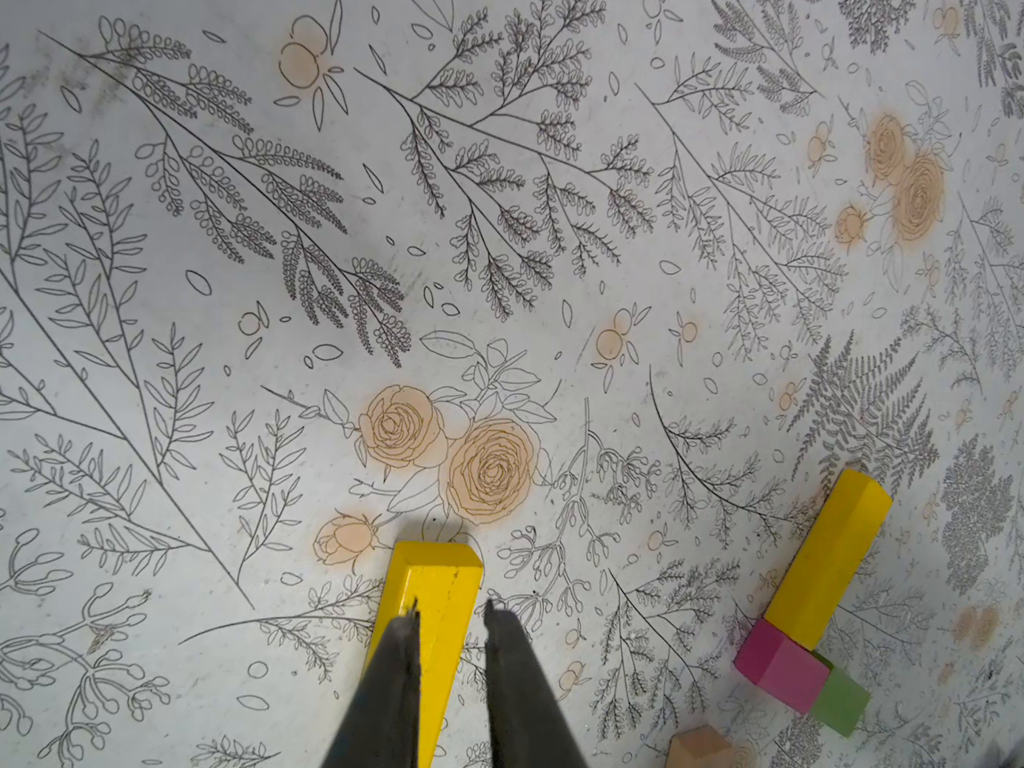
A gripper closing on the yellow block at (808, 596) needs an opening of about 3 centimetres.
Judging from the image, the yellow block at (808, 596) is about 9 centimetres long.
The range from the camera to the wood block at (699, 750) is 27 centimetres.
